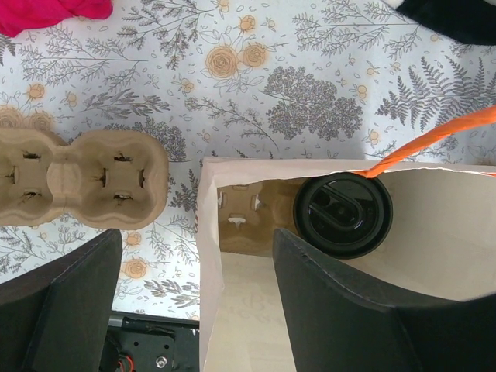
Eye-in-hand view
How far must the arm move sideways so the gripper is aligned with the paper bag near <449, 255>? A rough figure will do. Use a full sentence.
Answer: Lining my fingers up with the paper bag near <449, 255> takes a sideways move of 20 centimetres to the right.
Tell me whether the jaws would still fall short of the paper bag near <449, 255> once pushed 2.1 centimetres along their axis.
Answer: yes
